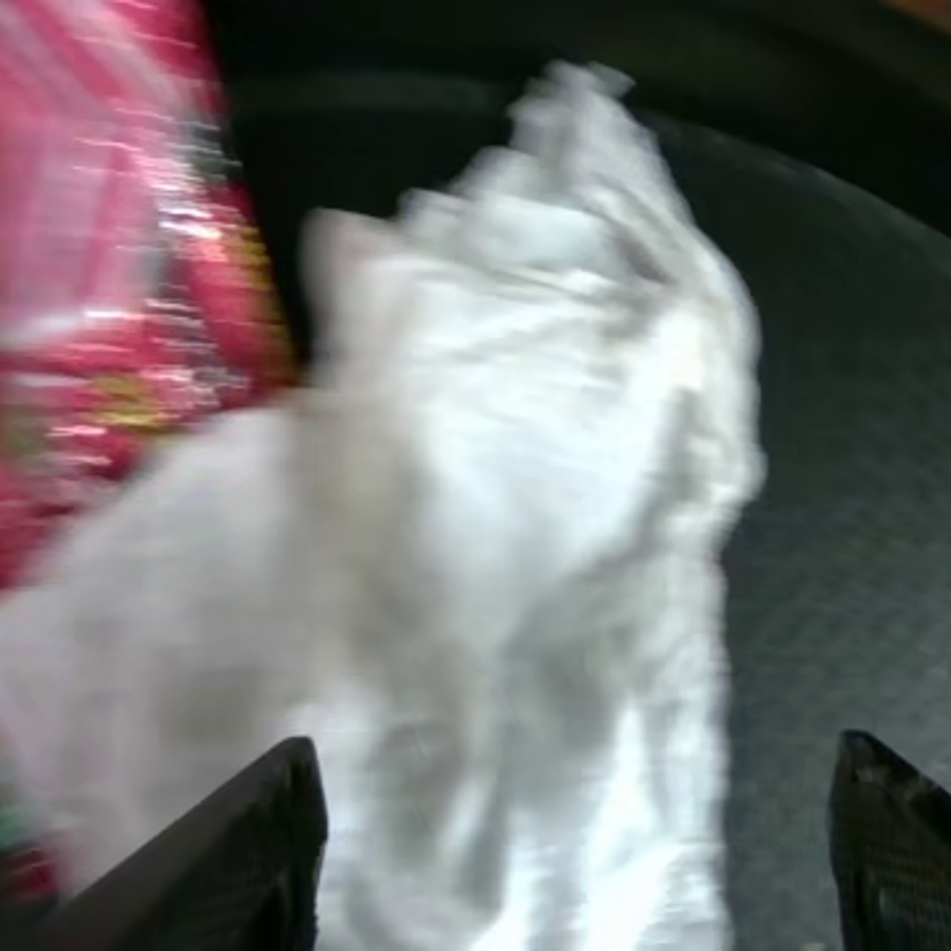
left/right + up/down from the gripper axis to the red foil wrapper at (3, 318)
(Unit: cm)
6.8 left, then 4.5 up
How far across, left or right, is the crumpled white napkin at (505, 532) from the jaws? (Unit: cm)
0.9 left
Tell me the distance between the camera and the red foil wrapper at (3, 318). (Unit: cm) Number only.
10.2
